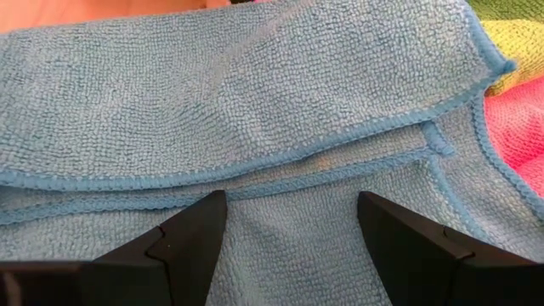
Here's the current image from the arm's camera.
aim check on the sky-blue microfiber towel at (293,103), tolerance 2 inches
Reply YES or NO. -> YES
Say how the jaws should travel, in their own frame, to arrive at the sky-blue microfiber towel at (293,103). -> 0.1 inches left, 1.5 inches up, 0.4 inches forward
